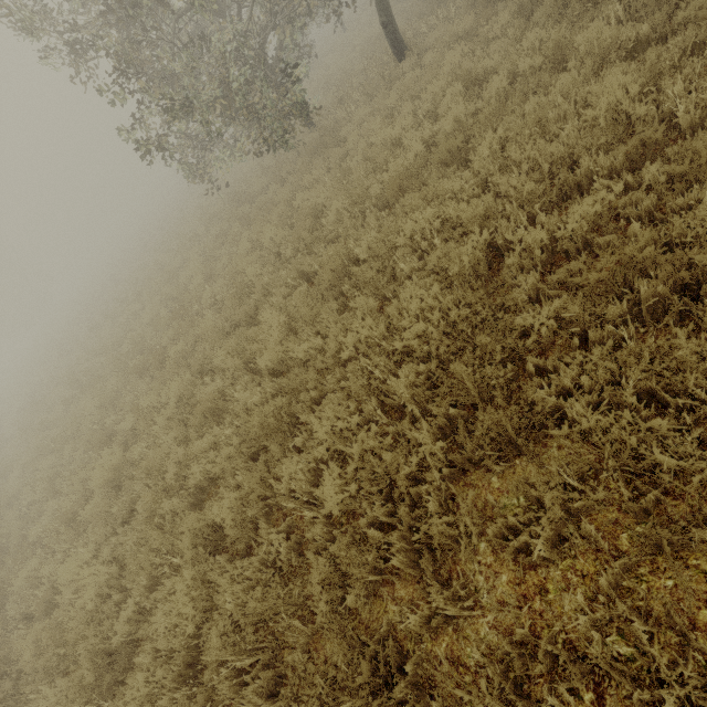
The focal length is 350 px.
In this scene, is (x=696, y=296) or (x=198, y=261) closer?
(x=696, y=296)

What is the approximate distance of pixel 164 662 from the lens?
152 inches

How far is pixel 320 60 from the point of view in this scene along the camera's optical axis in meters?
23.4

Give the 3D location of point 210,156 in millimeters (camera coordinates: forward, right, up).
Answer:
(12484, -5052, 6964)

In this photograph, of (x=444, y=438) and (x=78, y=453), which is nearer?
(x=444, y=438)

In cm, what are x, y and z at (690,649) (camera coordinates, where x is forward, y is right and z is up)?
(187, 178, -156)

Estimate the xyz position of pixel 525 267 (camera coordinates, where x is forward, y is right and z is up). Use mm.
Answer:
(3879, 1885, 939)

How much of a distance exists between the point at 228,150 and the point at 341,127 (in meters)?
4.18

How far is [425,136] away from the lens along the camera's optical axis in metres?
6.95

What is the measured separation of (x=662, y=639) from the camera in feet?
6.75

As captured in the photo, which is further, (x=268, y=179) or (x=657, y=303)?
(x=268, y=179)

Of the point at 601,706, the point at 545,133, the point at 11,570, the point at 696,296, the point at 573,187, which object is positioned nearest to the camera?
the point at 601,706

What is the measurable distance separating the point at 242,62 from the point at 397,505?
39.0 feet

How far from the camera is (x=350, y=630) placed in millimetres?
2869

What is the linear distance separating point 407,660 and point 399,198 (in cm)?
615

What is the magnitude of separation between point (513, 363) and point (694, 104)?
127 inches

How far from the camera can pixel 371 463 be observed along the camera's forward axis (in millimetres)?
3670

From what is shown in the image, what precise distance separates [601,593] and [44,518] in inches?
453

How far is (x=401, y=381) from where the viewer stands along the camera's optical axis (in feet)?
12.7

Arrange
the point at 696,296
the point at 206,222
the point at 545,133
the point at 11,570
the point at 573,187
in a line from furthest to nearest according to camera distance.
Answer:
the point at 206,222 → the point at 11,570 → the point at 545,133 → the point at 573,187 → the point at 696,296

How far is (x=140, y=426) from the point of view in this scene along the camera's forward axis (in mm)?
7082

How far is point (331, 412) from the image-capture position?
4117 millimetres
